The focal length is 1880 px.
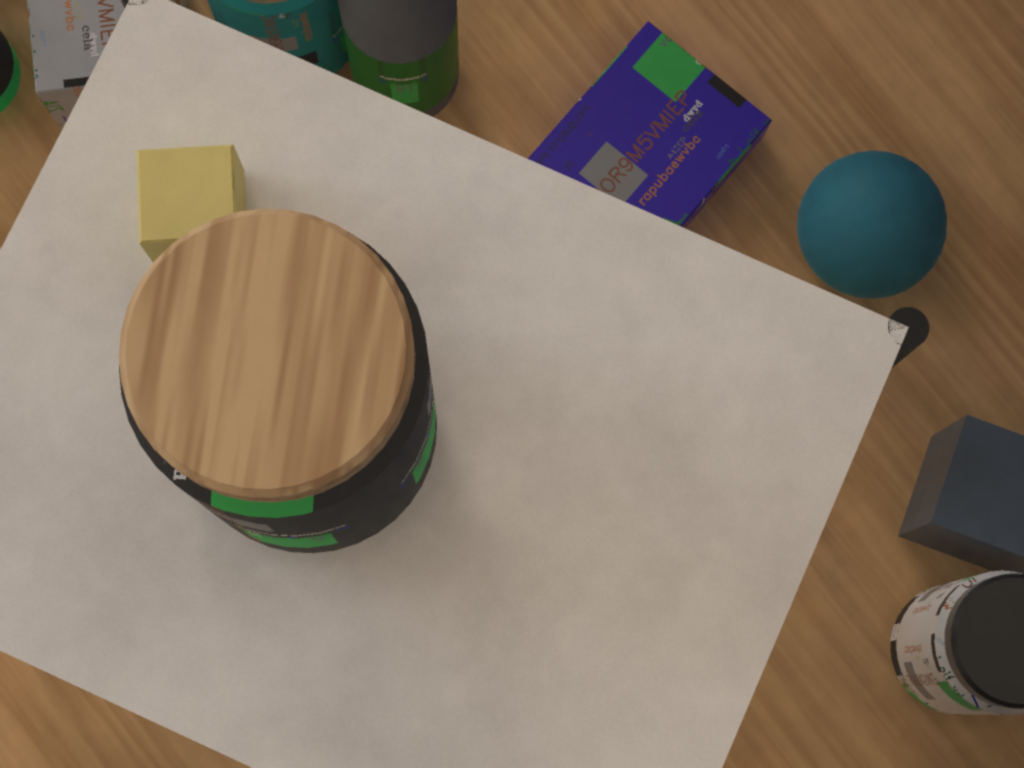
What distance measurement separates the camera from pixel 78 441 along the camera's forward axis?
623 millimetres

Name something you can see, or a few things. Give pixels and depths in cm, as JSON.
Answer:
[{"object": "block", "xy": [185, 191], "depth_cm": 60.6}, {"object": "jar", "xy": [281, 379], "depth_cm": 48.6}]

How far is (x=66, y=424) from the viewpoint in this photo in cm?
62.3

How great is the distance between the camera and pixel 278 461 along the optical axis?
48.2 cm

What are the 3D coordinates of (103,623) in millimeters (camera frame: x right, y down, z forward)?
(-133, 78, 613)

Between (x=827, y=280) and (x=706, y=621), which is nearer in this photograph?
(x=706, y=621)

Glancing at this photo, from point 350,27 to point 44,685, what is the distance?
1.126 ft

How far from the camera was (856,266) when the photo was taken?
2.894 feet

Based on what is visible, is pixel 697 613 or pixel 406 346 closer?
pixel 406 346

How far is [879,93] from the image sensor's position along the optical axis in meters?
0.957

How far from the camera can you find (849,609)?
912 mm

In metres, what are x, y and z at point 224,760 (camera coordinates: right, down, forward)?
(-0.136, 0.179, 0.894)

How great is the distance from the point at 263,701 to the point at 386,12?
13.56 inches

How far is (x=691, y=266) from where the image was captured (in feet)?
2.089

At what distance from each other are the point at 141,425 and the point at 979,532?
1.578 ft

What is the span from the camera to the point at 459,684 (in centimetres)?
61.1

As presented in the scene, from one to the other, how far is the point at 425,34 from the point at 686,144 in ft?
0.499

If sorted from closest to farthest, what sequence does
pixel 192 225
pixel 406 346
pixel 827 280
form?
pixel 406 346 < pixel 192 225 < pixel 827 280
